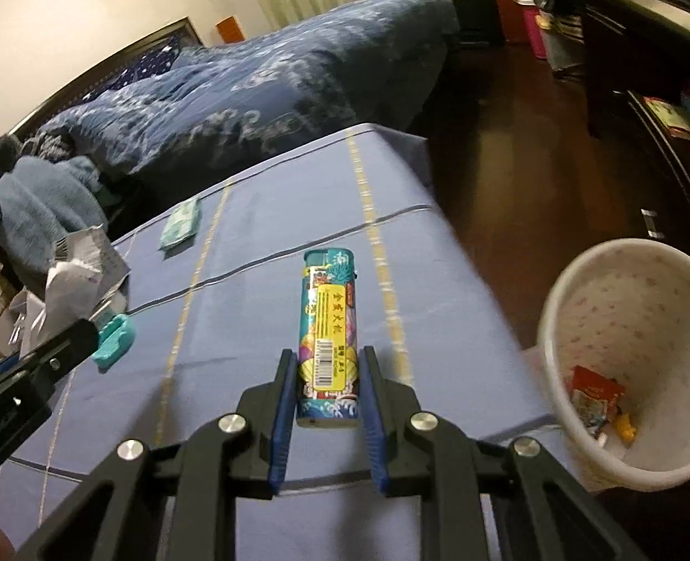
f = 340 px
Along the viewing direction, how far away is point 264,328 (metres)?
0.211
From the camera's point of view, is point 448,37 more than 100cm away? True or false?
true
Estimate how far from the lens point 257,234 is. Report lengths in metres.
0.286
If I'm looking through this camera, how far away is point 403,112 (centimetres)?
93.3
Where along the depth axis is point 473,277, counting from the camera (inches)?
7.3
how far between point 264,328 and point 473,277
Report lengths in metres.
0.131
